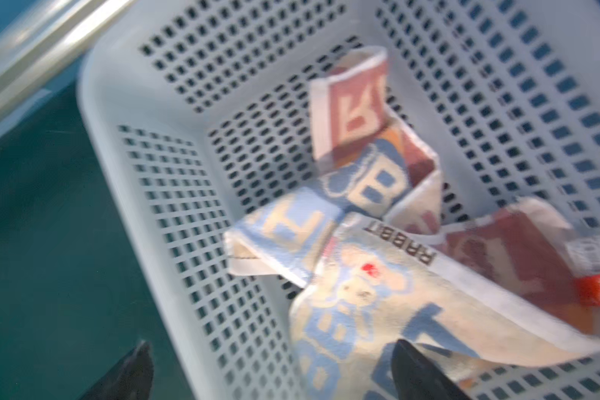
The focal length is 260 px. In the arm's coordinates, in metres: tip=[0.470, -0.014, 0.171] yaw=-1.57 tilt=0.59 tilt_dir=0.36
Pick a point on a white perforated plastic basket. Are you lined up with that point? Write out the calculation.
White perforated plastic basket: pixel (506, 78)
Where the gripper would land: (295, 290)
Offset right in the image ≈ 0.142 m
Offset up in the image ≈ 0.139 m
Image right, in the arm's axes = (cos(yaw), sin(yaw)) = (cos(-1.57), sin(-1.57)) = (0.001, -1.000)
Image up, in the arm's axes = (-sin(yaw), cos(yaw)) = (1.000, 0.001)
Move = offset right × image right + offset up × image up = 0.142 × (0.001, -1.000) + 0.139 × (1.000, 0.001) = (0.139, -0.142) m
Target = tip + move = (0.470, -0.014) + (0.139, -0.142) = (0.609, -0.156) m
Distance to move = √(0.139² + (-0.142)²) = 0.199 m
Lined up (within 0.02 m)? 0.199 ≥ 0.02, so no
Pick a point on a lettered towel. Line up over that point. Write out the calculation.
Lettered towel: pixel (387, 290)
Where the gripper would land: (295, 290)
Offset right in the image ≈ 0.066 m
Offset up in the image ≈ 0.006 m
Image right, in the arm's axes = (cos(yaw), sin(yaw)) = (cos(-1.57), sin(-1.57)) = (0.001, -1.000)
Image up, in the arm's axes = (-sin(yaw), cos(yaw)) = (1.000, 0.001)
Move = offset right × image right + offset up × image up = 0.066 × (0.001, -1.000) + 0.006 × (1.000, 0.001) = (0.006, -0.066) m
Target = tip + move = (0.470, -0.014) + (0.006, -0.066) = (0.476, -0.080) m
Distance to move = √(0.006² + (-0.066)²) = 0.066 m
Lined up already (within 0.02 m)? 0.066 ≥ 0.02, so no
